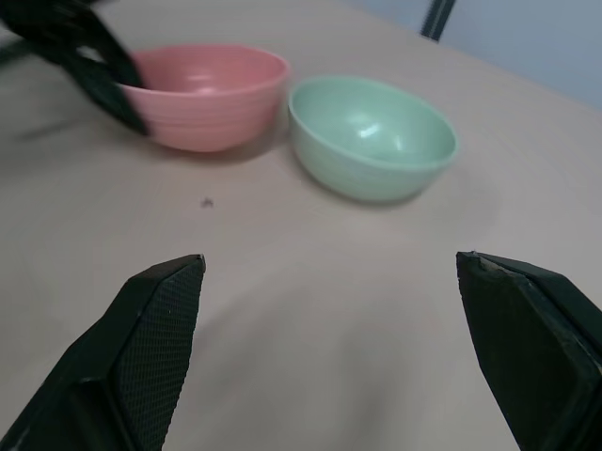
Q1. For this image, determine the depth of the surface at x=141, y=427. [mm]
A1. 66

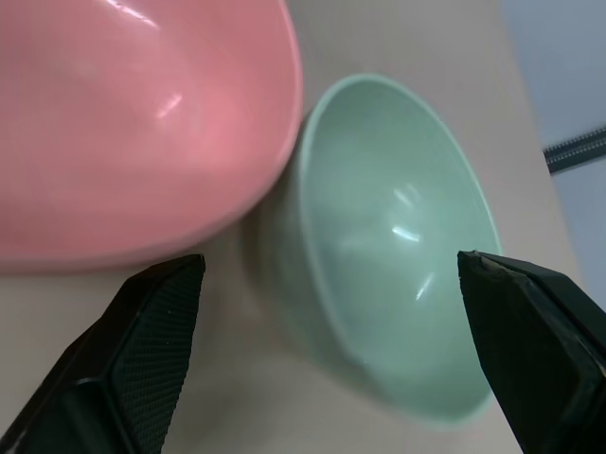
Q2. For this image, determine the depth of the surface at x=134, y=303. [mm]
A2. 70

